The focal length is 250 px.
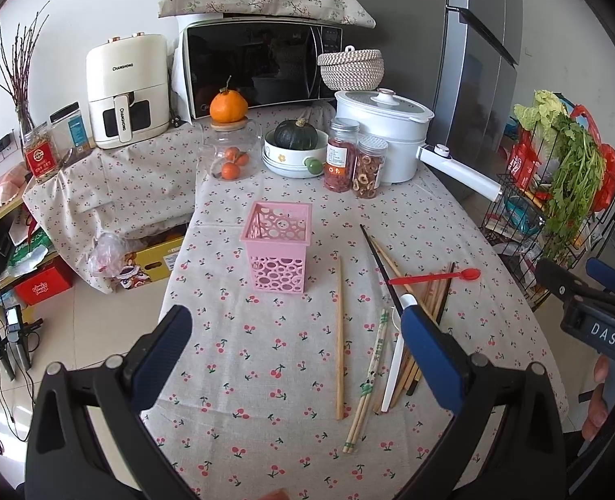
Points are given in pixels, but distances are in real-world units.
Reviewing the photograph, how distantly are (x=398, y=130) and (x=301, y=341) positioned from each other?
16.49 inches

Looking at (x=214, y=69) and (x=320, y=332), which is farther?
(x=214, y=69)

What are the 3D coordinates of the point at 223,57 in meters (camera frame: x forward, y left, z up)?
(0.430, 0.191, 0.446)

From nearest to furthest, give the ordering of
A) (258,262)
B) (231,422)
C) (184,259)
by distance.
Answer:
(231,422) → (258,262) → (184,259)

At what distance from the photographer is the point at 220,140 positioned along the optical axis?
1.524ft

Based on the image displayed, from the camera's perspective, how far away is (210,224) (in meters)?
0.415

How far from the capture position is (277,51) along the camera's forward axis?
488 mm

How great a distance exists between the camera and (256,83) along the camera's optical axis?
528 millimetres

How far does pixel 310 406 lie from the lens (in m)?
0.229

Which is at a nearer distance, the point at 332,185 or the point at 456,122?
the point at 332,185

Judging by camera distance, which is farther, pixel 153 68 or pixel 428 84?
pixel 428 84

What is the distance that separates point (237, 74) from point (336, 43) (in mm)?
313

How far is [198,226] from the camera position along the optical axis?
41.2 centimetres

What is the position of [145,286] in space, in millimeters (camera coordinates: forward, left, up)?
(663, 507, -122)

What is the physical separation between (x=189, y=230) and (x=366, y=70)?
51.9cm

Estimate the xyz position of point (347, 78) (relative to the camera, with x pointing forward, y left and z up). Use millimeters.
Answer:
(478, -100, 398)

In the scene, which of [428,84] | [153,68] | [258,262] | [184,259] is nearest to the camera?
[258,262]

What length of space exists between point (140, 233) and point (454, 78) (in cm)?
98.2

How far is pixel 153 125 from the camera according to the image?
49.1 centimetres

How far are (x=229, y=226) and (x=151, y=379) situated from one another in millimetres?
370

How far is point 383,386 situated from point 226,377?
177 millimetres

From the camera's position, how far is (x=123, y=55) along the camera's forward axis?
31.6cm

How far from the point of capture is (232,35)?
39.8 centimetres
